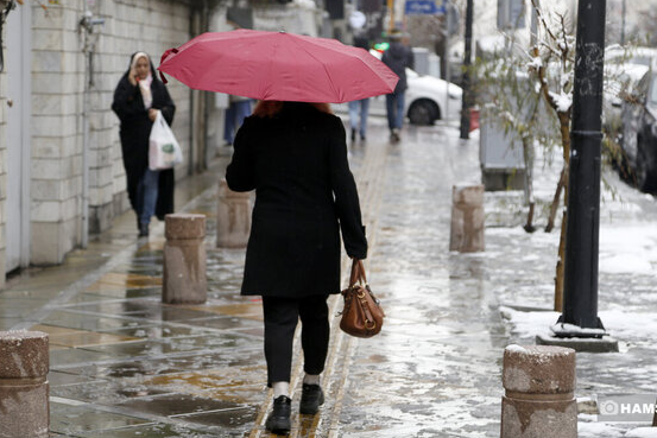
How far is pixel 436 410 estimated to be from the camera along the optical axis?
25.0 ft

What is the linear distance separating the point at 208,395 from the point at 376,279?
4.65m

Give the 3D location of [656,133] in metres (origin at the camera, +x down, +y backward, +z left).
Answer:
(-1.14, -20.13, -4.38)

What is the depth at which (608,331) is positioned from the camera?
379 inches

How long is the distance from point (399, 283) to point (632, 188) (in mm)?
10177

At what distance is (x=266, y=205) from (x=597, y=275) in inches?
108

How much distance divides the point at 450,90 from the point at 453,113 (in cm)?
59

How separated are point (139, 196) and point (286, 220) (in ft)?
26.0

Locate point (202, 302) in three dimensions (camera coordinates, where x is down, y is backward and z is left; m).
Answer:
(0.60, -10.99, 0.92)

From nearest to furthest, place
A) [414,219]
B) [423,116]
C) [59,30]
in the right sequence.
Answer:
[59,30], [414,219], [423,116]

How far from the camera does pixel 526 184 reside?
15506 mm

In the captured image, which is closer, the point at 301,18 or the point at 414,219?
the point at 414,219

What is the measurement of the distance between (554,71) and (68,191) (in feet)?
15.2

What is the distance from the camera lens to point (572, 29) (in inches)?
517

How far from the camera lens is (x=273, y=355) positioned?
23.3 feet

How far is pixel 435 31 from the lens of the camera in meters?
75.4

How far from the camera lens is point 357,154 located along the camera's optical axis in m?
26.5

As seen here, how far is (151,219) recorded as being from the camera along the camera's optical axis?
53.8 feet

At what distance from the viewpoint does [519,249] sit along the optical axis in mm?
14318

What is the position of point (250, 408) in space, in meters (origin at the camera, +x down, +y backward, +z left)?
(0.96, -7.61, 0.39)

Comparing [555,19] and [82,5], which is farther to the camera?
[82,5]

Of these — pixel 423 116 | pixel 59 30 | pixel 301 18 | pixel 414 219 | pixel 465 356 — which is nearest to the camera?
pixel 465 356
